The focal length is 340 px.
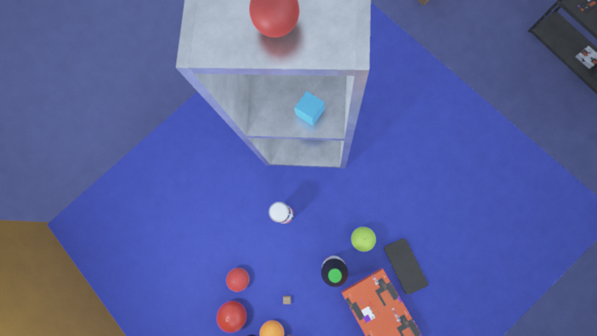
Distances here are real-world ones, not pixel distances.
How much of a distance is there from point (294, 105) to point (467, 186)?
595 mm

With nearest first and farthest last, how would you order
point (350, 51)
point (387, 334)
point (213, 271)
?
point (350, 51), point (387, 334), point (213, 271)

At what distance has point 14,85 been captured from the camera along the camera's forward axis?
205.0cm

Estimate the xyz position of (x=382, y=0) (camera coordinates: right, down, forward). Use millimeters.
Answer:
(473, -948, 1943)

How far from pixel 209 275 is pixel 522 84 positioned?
5.851 ft

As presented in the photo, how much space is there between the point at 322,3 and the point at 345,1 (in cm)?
2.9

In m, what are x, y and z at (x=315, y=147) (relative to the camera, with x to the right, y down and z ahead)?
(0.052, -0.064, 1.051)

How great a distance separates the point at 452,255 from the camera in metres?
0.974

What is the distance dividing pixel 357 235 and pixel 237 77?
1.771 feet

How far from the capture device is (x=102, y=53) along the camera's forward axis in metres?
2.039

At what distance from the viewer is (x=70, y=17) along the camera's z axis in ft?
6.912

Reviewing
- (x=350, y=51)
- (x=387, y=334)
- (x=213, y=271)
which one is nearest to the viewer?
(x=350, y=51)

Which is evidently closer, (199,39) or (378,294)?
(199,39)

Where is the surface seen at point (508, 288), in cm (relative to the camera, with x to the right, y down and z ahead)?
(57.6, 33.1, 94.5)

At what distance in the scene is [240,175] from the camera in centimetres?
107.2

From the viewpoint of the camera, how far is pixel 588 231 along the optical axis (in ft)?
3.130

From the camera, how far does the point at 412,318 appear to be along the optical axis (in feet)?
3.024

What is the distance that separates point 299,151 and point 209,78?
1.832ft

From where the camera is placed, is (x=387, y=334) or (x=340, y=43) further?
(x=387, y=334)

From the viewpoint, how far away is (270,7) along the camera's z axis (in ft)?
1.273

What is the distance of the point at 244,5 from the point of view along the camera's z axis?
0.453 meters

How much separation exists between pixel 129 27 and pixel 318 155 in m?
1.681

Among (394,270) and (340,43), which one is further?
(394,270)
